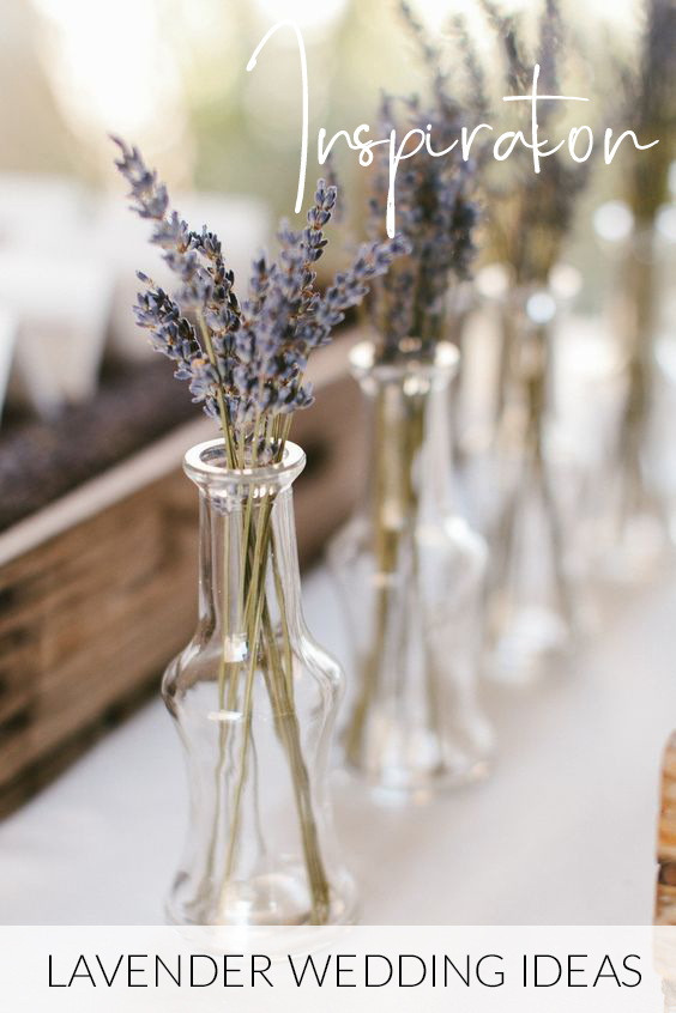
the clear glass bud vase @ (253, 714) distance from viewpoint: 57 cm
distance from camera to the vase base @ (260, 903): 58 cm
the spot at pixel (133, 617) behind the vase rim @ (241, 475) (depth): 20 cm
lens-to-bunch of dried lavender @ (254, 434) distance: 53 cm
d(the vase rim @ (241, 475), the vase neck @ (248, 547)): 2 cm
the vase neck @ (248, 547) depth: 55 cm
